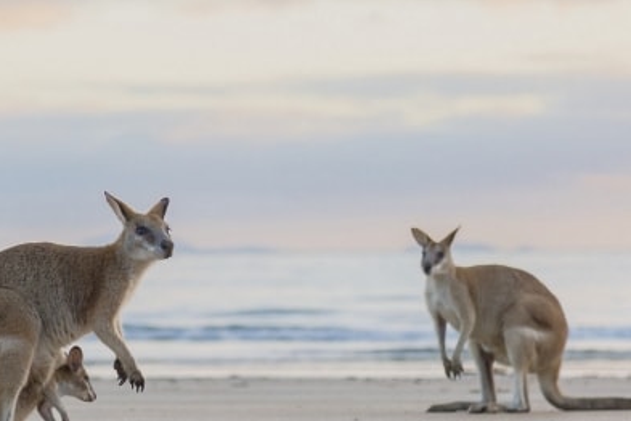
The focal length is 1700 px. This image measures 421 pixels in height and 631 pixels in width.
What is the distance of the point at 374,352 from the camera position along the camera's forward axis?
2707 centimetres

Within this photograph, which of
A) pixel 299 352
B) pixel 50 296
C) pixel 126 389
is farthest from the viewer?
pixel 299 352

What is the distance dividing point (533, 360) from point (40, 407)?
533cm

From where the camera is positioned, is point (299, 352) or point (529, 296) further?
point (299, 352)

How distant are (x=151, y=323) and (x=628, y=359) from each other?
43.3 feet

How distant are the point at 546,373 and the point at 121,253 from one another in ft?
17.7

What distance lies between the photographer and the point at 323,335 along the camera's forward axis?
3186 cm

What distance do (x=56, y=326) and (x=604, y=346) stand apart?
64.1ft

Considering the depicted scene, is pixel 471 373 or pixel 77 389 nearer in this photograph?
pixel 77 389

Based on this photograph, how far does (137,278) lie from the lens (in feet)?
33.3

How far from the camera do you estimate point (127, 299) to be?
1001 cm

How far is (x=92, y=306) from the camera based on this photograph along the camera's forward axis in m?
9.72

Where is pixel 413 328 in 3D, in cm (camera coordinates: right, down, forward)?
(190, 229, 3310)

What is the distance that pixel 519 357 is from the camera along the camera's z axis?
46.6 feet

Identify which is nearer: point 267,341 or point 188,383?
point 188,383

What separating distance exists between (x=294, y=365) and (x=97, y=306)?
1455 centimetres

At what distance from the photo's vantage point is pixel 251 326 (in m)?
34.4

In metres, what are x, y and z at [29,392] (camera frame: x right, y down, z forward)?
(-1.69, 1.08, 9.95)

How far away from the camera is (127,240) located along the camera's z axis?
33.1 feet

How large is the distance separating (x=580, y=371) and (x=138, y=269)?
12243 mm

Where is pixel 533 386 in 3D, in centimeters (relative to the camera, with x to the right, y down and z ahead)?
(239, 193, 1881)

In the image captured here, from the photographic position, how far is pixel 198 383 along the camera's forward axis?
1897 centimetres

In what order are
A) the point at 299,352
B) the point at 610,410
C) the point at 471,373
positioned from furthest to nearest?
the point at 299,352, the point at 471,373, the point at 610,410
